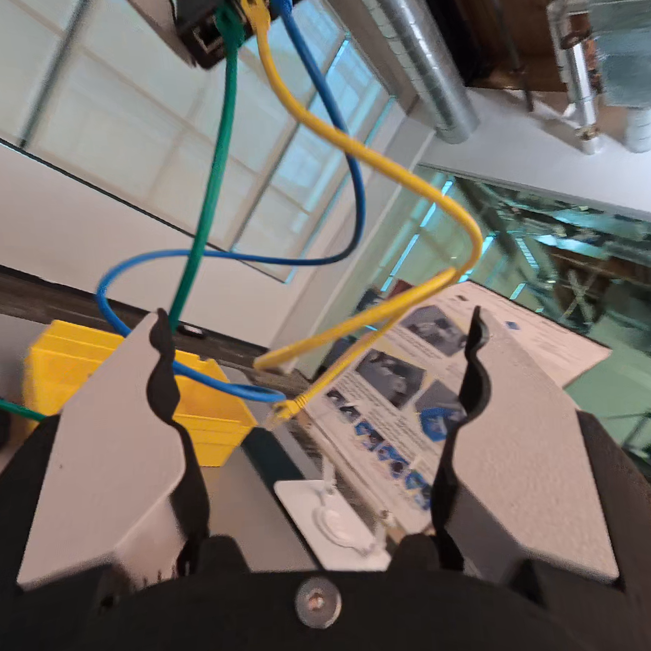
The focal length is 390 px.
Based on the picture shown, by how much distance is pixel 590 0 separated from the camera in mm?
1801

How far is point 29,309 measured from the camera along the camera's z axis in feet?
7.388

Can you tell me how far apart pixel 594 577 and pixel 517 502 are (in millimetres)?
14

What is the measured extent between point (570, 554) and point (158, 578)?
0.225 feet

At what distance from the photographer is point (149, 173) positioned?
2.800 meters

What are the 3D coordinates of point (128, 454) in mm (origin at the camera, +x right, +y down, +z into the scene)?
(-39, 26, 75)

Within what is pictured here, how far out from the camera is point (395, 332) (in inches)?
27.51

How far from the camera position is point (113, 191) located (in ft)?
8.913

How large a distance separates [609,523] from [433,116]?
3.845 m

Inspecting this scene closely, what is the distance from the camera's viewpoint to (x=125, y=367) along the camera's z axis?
9.9 centimetres

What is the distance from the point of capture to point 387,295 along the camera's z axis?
4.365 m

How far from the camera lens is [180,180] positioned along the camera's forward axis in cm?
294.7

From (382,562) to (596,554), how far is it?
700 millimetres

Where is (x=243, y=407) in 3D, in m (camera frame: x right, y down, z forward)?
(-0.142, 0.145, 0.665)

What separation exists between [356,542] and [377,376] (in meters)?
0.289

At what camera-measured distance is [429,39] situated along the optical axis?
2736 mm

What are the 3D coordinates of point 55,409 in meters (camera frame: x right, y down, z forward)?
(-0.395, 0.126, 0.560)

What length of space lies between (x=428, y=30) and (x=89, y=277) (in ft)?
9.630
